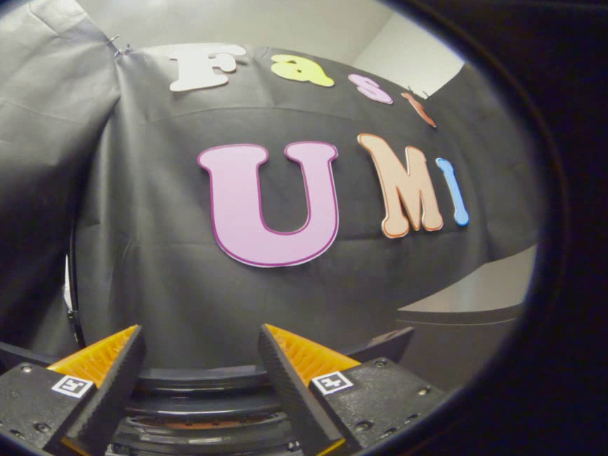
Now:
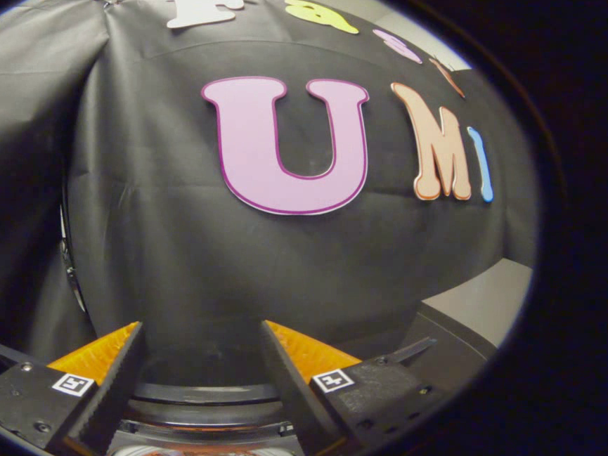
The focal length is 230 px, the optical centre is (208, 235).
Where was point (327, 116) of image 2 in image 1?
[302, 176]
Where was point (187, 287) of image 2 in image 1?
[181, 331]
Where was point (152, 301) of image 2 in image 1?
[148, 345]
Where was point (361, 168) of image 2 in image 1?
[333, 220]
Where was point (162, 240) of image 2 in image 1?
[160, 288]
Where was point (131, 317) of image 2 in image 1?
hidden
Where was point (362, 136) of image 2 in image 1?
[331, 192]
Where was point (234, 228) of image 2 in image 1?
[224, 277]
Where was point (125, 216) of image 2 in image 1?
[128, 265]
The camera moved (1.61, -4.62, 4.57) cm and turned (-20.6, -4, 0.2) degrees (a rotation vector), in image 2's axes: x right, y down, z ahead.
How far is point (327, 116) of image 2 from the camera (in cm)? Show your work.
In image 1: (302, 176)
Lens distortion: too large to triangulate
Depth by eye ≈ 29.9 cm
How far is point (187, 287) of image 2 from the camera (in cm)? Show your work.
In image 1: (181, 331)
Lens distortion: too large to triangulate
Depth by eye ≈ 36.6 cm
